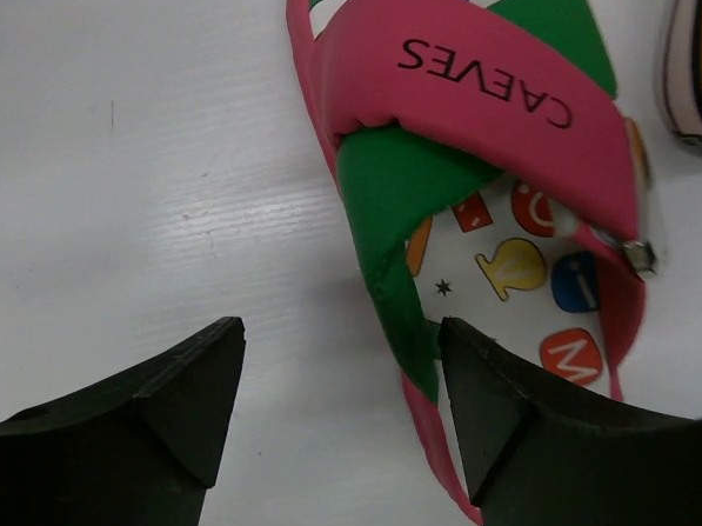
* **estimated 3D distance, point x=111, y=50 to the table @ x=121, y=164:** 49 mm.
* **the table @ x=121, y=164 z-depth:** 209 mm.
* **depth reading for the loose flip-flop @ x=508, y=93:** 111 mm.
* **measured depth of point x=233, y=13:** 197 mm.
